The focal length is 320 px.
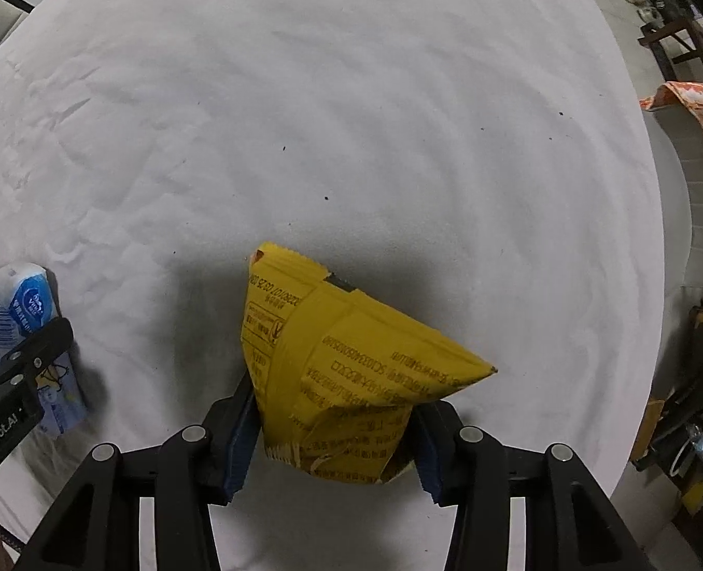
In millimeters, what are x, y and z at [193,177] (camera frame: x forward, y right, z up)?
(111, -62, 43)

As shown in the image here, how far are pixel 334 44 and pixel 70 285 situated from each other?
0.174 metres

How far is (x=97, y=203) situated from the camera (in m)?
0.112

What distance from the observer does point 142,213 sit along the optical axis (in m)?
0.113

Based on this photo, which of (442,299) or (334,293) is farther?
(442,299)

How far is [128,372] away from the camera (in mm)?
130

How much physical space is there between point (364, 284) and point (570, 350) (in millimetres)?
104

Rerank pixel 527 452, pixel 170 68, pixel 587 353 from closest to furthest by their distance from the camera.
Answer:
pixel 527 452 < pixel 170 68 < pixel 587 353

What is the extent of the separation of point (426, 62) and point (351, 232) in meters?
0.076

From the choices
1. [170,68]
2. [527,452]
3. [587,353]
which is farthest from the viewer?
[587,353]

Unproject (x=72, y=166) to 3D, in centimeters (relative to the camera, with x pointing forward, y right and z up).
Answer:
(10.7, -14.1, 6.3)

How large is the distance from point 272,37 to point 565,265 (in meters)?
0.155

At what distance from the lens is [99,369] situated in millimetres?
130

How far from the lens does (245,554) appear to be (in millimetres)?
158

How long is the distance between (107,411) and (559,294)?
0.796ft

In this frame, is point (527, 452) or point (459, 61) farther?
point (459, 61)

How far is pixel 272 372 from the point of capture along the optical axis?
3.29 inches

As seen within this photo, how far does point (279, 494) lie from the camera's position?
14.1 centimetres

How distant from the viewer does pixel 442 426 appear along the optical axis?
3.21 inches

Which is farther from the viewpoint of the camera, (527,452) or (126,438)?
(126,438)

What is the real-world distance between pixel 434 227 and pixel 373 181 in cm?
2.8

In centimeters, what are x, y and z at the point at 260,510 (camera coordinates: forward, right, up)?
(14.4, -5.0, -13.0)

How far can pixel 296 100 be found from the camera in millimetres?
105
